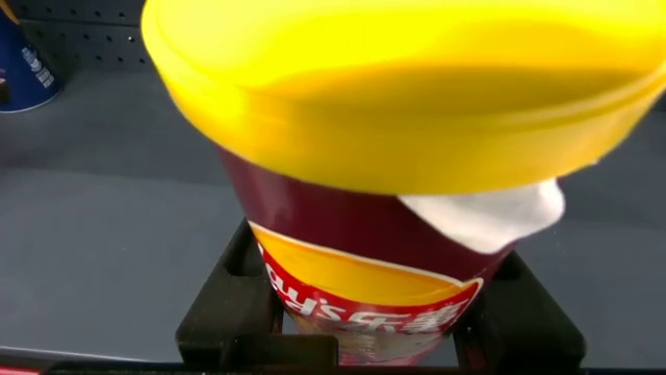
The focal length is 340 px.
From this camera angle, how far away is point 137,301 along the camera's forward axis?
217mm

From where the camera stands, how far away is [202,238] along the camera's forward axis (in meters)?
0.250

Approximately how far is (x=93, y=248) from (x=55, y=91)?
8.19 inches

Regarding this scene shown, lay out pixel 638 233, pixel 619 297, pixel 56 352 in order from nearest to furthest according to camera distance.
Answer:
pixel 56 352 < pixel 619 297 < pixel 638 233

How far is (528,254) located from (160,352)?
254mm

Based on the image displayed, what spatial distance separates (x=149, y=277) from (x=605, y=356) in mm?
291

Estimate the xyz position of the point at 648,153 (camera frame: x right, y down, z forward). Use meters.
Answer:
(0.299, -0.034, 0.330)

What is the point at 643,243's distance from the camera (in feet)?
0.876

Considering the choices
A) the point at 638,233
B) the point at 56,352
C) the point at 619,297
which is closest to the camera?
the point at 56,352

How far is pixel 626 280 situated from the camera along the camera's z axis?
9.67 inches

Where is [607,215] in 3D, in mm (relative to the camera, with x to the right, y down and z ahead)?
(223, 21, 283)

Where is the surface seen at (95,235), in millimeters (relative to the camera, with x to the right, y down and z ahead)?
(-172, 34, 246)

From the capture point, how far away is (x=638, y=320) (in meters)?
0.227

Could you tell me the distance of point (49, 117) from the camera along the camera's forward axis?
12.72 inches

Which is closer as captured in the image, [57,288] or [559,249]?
[57,288]

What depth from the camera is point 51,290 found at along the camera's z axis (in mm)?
219

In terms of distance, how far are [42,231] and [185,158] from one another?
0.112 metres

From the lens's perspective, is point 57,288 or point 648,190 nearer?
point 57,288

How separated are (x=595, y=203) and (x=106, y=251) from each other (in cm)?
38.2

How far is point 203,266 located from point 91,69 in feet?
0.960

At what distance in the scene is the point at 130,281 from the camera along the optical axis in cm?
22.5

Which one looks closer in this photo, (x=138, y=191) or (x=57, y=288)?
(x=57, y=288)

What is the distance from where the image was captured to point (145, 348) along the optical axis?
199 millimetres
